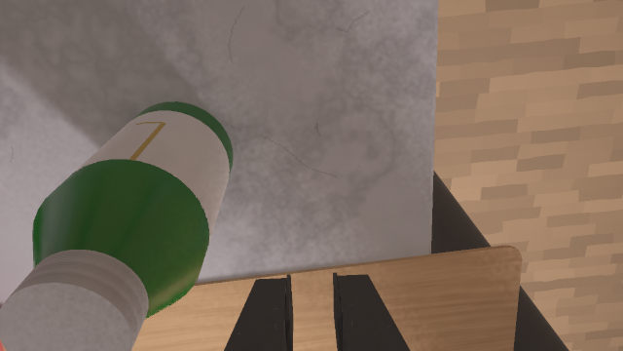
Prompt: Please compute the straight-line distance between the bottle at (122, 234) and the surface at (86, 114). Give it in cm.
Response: Looks like 10.7 centimetres.

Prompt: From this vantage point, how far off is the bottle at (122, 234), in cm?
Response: About 11.5 centimetres from the camera.

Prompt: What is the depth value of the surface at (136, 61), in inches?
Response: About 7.5 inches.

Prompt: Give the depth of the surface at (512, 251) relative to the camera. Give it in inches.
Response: That's 9.3 inches.

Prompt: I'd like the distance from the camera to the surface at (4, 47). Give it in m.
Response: About 0.185 metres.

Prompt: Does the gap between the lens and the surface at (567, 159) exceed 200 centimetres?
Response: no

